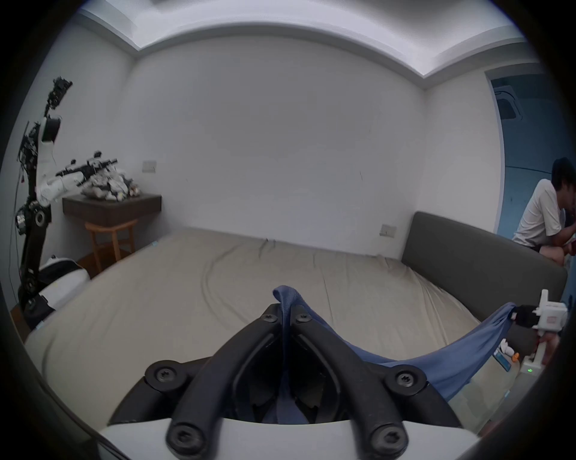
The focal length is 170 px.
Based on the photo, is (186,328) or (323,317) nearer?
(186,328)

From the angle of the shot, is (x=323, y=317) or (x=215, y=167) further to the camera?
(x=215, y=167)

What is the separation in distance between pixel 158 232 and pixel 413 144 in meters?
2.442

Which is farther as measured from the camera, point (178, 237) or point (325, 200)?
point (325, 200)

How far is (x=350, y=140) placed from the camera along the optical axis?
3.773 ft

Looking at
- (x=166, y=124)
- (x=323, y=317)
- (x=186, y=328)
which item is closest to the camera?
(x=186, y=328)

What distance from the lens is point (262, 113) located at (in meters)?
1.063

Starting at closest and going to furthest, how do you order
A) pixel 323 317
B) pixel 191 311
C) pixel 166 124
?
pixel 191 311 → pixel 323 317 → pixel 166 124

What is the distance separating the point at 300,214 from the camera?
4.215ft

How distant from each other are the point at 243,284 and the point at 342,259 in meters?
0.771

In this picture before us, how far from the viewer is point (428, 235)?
110.1 centimetres

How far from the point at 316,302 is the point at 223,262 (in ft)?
1.666

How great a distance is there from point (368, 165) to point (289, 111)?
0.739 meters

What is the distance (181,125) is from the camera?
3.375 ft

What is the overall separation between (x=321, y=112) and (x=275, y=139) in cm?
42.2

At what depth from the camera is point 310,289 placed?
2.507 ft

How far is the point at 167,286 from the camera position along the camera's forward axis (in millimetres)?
548

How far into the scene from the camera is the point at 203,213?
1.236m

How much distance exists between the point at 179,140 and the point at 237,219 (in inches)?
32.34

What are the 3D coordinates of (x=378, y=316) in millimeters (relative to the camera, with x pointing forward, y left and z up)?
(612, -386, -367)

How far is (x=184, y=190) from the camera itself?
1.178 meters

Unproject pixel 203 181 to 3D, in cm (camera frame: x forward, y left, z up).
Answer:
(117.3, 65.2, 37.8)

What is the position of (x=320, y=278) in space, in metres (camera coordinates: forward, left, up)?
(0.886, -0.171, -0.254)
